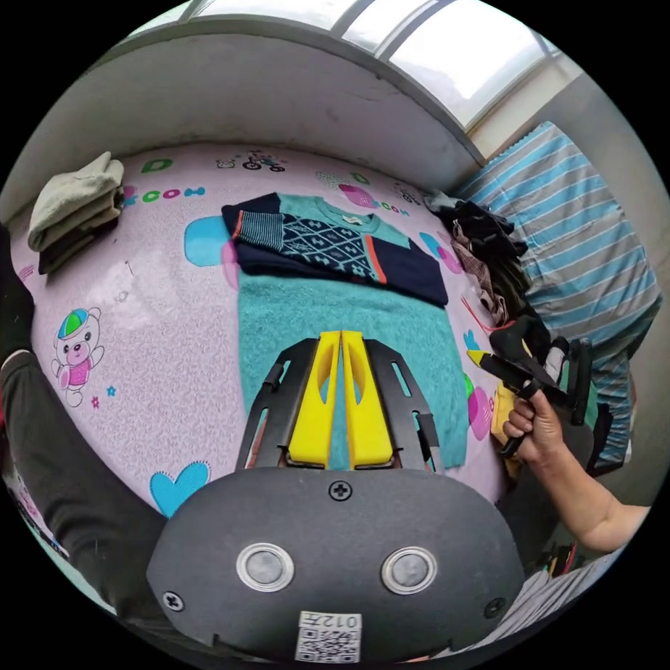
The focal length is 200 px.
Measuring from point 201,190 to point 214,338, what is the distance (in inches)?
15.24

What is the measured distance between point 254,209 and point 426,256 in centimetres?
49.9

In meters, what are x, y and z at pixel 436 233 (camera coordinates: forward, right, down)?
(0.807, 0.465, -0.468)

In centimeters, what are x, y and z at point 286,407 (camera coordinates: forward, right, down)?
(7.6, -1.9, 2.9)

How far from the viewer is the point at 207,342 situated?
0.26 meters

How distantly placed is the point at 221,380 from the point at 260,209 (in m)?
0.35

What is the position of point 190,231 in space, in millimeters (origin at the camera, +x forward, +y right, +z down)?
(302, -275, -198)

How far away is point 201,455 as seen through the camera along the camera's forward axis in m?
0.20

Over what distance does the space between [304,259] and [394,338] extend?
22.9 centimetres

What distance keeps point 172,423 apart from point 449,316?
0.67 m

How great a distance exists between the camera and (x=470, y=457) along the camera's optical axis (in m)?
0.39

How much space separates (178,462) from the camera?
0.593 feet

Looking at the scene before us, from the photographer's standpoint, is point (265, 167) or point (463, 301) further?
point (463, 301)

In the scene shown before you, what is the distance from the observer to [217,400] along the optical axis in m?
0.23

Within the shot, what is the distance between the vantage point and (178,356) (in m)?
0.23

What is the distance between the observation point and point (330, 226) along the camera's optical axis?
1.417ft

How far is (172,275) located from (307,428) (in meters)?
0.34

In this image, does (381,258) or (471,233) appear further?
(471,233)

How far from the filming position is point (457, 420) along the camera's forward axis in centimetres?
40.0

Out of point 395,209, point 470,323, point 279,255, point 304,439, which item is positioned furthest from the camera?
point 395,209

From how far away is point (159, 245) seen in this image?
266mm

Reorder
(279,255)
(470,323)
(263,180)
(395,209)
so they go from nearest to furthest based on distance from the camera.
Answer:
(279,255) < (263,180) < (470,323) < (395,209)

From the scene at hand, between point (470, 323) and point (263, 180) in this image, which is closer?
point (263, 180)
